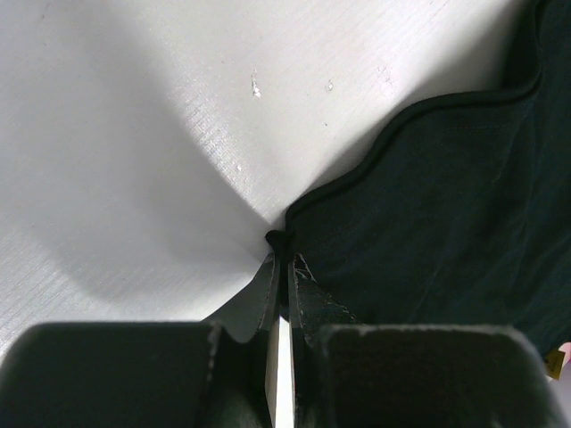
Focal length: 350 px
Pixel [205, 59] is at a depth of 0.10 m.
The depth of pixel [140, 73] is 0.09 m.
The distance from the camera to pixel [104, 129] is 0.09 m.
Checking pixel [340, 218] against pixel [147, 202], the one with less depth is pixel [147, 202].
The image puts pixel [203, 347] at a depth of 0.03 m.
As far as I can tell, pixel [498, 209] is 0.21 m from the camera.
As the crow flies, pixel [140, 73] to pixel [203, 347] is 0.09 m.
